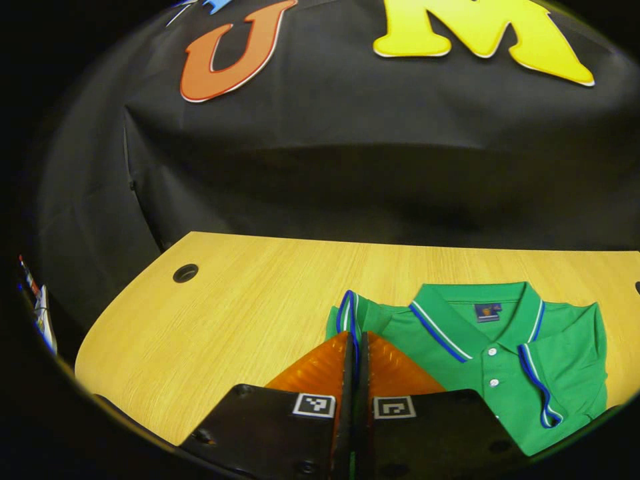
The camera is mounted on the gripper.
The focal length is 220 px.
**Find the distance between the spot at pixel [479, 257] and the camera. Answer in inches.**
Approx. 10.7 in.

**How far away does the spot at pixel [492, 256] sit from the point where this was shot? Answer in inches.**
Approx. 10.6 in.

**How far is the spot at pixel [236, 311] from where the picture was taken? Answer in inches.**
Approx. 9.9 in.

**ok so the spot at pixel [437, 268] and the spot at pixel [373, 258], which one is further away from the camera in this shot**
The spot at pixel [373, 258].

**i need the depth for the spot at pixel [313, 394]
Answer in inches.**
Approx. 2.7 in.

